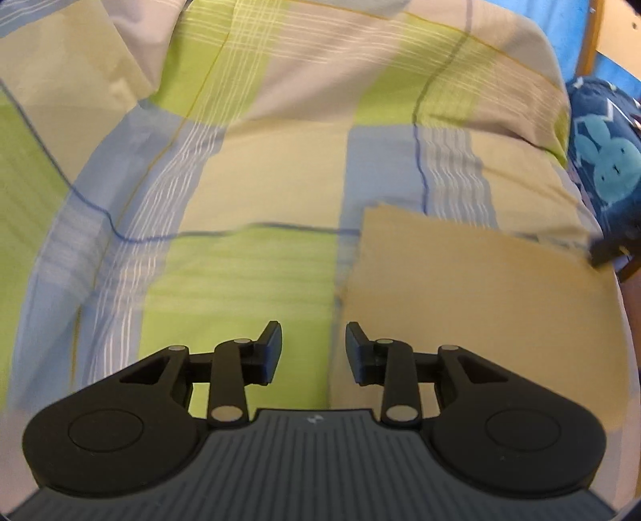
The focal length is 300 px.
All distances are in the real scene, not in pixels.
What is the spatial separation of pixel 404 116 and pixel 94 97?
331 millimetres

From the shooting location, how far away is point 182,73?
275mm

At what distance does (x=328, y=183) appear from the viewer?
27.6 cm

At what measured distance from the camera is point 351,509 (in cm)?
3.5

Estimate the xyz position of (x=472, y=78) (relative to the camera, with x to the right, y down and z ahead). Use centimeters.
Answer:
(19.7, -22.3, 28.6)

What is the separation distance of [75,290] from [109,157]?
124 mm

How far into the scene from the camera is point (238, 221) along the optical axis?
0.259 m

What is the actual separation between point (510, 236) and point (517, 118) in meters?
0.200

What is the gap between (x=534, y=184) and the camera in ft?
0.880

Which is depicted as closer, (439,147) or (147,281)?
(147,281)

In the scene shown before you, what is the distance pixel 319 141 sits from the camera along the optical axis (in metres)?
0.307

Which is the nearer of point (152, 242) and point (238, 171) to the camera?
point (152, 242)

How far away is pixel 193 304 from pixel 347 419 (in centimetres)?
19.0

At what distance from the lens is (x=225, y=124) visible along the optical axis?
31.2 centimetres

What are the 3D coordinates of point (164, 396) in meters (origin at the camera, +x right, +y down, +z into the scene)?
(-0.038, 0.035, 0.062)

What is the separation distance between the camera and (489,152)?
291 mm

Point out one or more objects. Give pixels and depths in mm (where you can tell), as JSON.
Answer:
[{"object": "plaid bedsheet", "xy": [248, 188], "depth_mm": 278}, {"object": "folded beige garment", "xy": [473, 297], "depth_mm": 206}, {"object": "navy bunny-print blanket", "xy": [609, 168]}]

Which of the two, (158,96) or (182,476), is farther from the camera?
(158,96)
